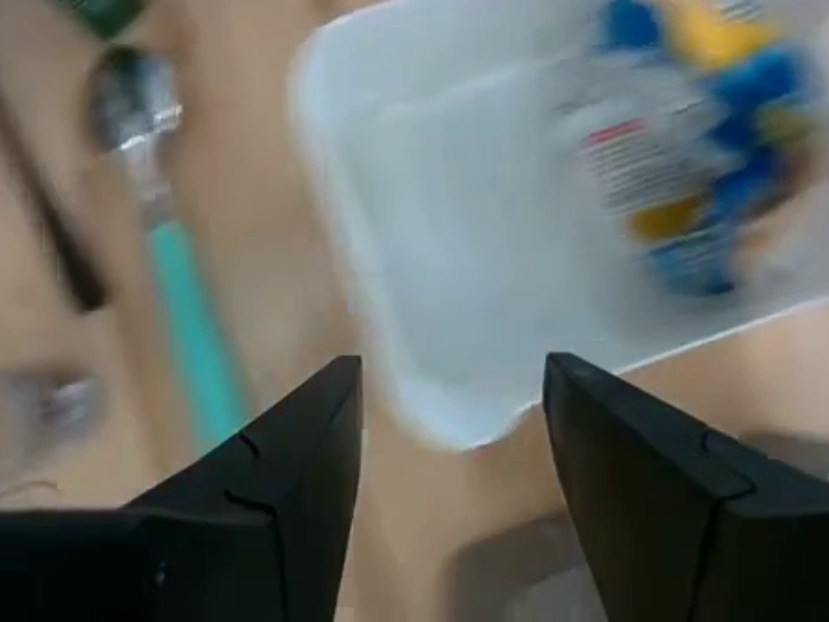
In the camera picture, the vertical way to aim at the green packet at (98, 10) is up.
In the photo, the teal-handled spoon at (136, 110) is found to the left of the gripper.
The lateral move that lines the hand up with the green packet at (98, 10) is 5.7 in to the left.
